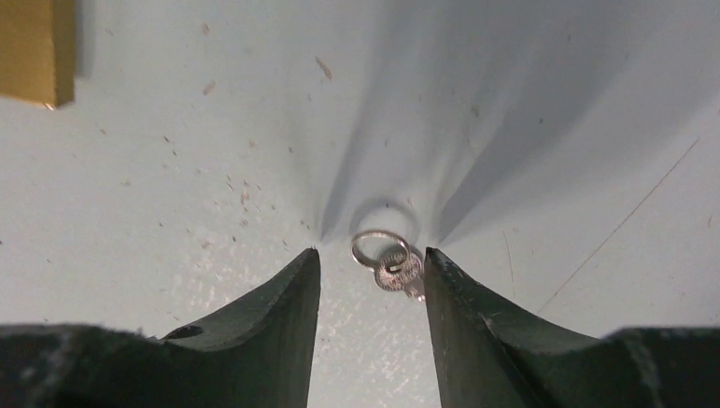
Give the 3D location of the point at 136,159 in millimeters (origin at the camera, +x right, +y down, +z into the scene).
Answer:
(-78, -16, 142)

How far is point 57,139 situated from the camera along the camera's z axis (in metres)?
0.14

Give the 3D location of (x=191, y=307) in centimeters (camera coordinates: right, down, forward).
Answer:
(-7.3, 4.5, 17.6)

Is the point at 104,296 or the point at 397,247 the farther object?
the point at 104,296

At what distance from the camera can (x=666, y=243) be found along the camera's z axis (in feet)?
0.48

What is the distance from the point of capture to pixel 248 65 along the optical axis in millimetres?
124

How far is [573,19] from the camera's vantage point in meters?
0.11

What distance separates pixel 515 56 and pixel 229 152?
0.10m

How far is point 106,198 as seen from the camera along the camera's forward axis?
15.1cm

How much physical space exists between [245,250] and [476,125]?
3.87 inches

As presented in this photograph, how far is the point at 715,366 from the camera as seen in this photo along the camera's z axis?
0.03 meters

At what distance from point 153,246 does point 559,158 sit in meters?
0.15

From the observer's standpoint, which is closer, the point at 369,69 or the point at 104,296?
the point at 369,69

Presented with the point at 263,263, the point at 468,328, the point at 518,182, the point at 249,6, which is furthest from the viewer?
the point at 263,263

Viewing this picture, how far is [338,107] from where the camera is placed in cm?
12.9

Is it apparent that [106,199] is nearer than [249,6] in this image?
No

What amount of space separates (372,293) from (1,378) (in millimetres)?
140

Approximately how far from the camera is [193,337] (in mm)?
69

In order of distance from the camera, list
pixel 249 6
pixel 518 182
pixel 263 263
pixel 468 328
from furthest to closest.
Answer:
pixel 263 263, pixel 518 182, pixel 249 6, pixel 468 328

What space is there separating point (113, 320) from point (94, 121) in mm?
96

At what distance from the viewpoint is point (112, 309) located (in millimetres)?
179

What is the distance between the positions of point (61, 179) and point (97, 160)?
0.02 metres

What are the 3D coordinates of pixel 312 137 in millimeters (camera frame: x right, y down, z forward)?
(-16, -22, 134)
